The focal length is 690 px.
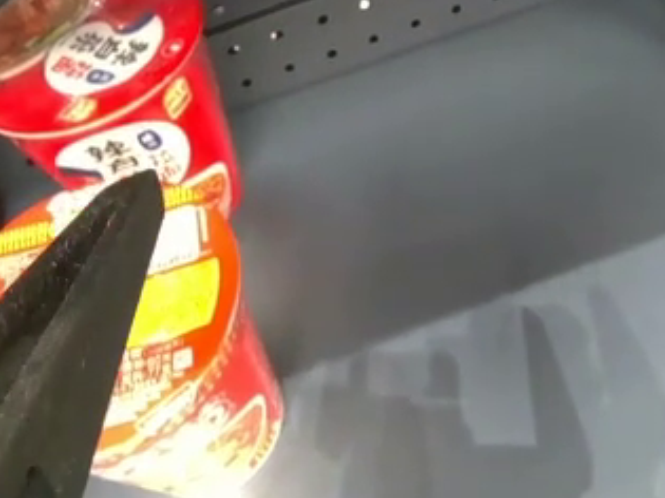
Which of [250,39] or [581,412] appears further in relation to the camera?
[250,39]

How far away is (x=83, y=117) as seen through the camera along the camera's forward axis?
258mm

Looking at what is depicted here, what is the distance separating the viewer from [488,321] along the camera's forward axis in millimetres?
294

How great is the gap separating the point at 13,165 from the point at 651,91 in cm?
33.6

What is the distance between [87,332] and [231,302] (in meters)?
0.109

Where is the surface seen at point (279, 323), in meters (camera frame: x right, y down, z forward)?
(-0.023, 0.034, 0.312)

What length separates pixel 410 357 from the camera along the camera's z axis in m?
0.292

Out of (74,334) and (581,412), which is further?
(581,412)

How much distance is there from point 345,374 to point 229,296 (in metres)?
0.107

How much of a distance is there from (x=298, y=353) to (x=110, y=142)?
116mm

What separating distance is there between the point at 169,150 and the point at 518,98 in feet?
0.598

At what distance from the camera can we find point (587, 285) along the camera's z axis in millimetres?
294

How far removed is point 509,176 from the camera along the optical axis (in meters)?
0.333

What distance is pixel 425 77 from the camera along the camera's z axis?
0.379 metres

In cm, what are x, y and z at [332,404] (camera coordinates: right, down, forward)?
(0.0, 6.4, 28.8)

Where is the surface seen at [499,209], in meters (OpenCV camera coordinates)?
(0.079, -0.018, 0.323)

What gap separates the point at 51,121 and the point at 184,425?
0.128 meters

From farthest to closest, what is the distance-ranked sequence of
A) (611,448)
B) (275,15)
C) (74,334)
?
(275,15) > (611,448) > (74,334)

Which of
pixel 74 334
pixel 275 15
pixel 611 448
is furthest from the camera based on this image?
pixel 275 15

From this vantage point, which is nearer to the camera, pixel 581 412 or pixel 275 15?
pixel 581 412

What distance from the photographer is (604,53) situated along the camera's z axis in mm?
365

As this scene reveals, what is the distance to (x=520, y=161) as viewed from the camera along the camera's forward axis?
0.336 m

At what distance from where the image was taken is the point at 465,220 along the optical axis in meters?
0.324
